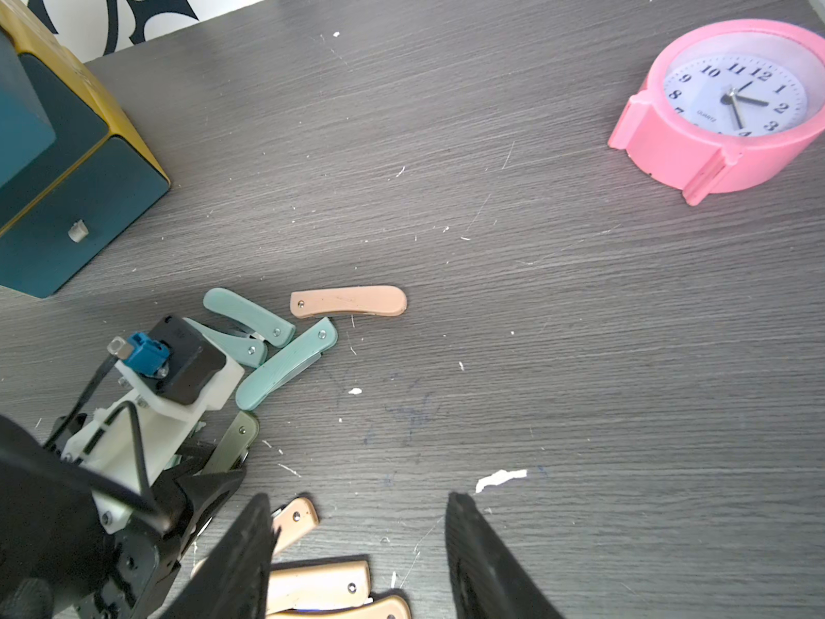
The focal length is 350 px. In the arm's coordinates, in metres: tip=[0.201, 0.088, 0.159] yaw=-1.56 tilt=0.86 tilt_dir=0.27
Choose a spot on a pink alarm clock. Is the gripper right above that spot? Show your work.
Pink alarm clock: at (747, 86)
Spot straight below the gripper: (435, 475)
Error right in the picture ~ 0.214 m
Error up in the picture ~ 0.219 m
Picture right, in the arm's axes = (cos(yaw), sin(yaw)) = (cos(-1.56), sin(-1.56)) = (0.011, -1.000)
Picture up, in the arm's axes = (-sin(yaw), cos(yaw)) = (1.000, 0.011)
Move = error right * picture right + error up * picture up = 0.214 * (0.011, -1.000) + 0.219 * (1.000, 0.011) = (0.221, -0.212) m
Goal = tip + move = (0.201, 0.088) + (0.221, -0.212) = (0.422, -0.124) m
Length of the move = sqrt(0.221**2 + (-0.212)**2) = 0.306 m
Lined up (within 0.02 m)? 0.306 >= 0.02, so no
